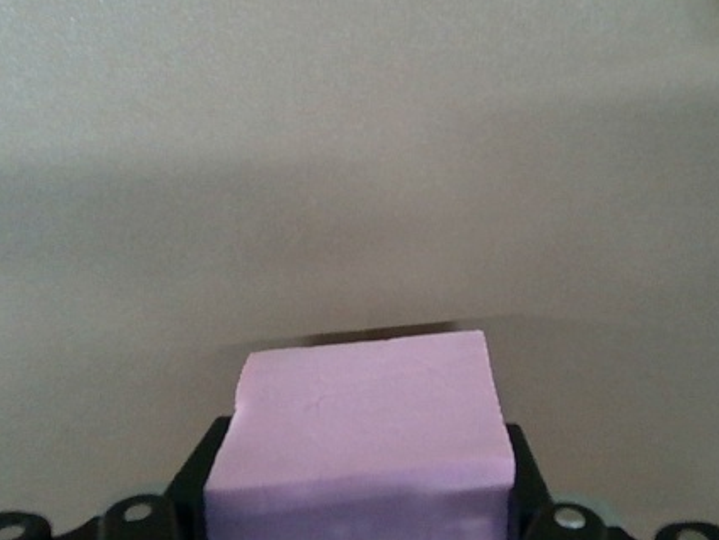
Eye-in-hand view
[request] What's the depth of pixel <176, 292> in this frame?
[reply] 19.1cm
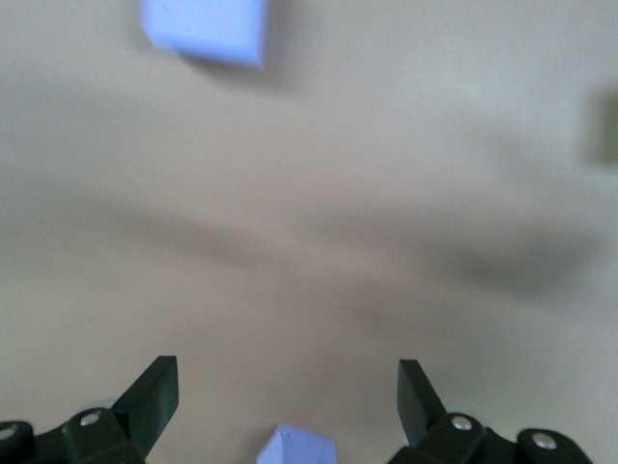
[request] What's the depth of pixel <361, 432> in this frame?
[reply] 38.5cm
